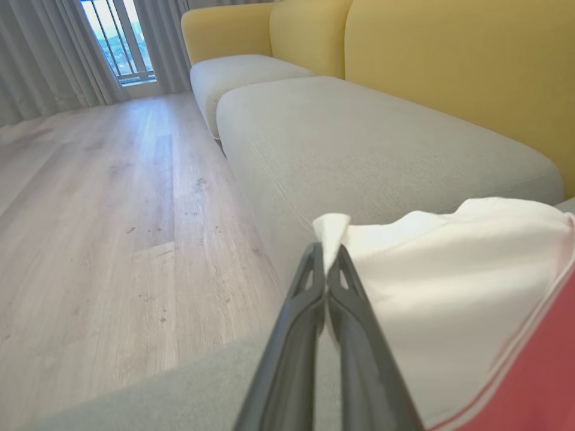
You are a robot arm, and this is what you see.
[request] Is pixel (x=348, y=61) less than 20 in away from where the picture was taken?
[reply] no
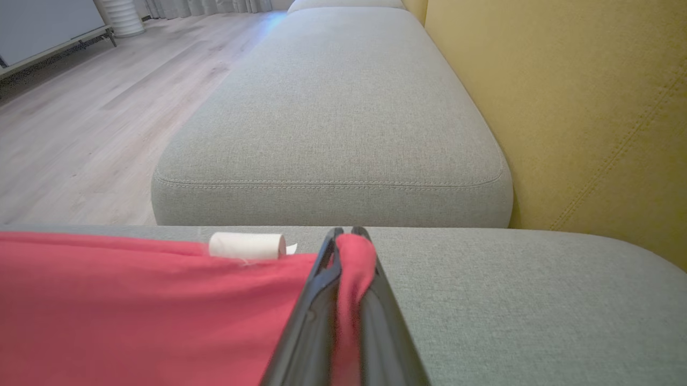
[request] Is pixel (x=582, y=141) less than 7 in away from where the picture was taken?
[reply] no
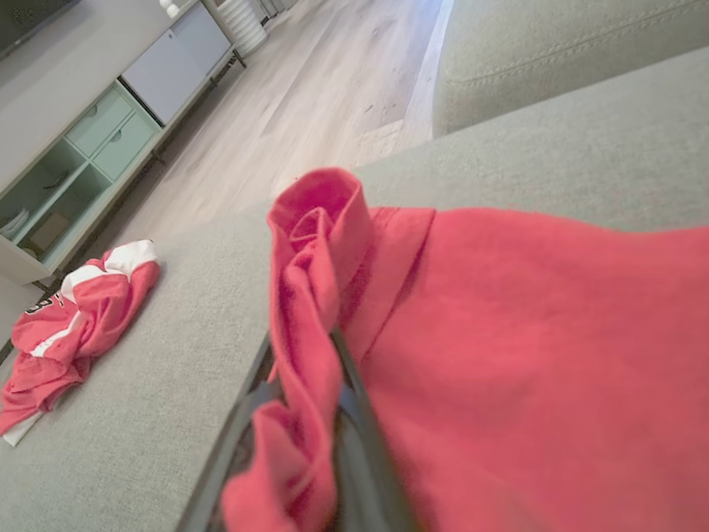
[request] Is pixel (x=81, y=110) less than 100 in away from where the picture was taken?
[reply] yes
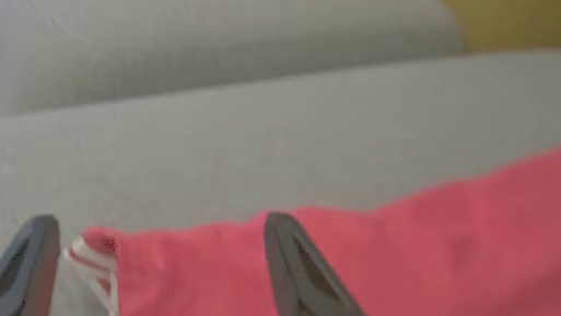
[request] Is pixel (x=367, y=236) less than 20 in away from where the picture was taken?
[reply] yes
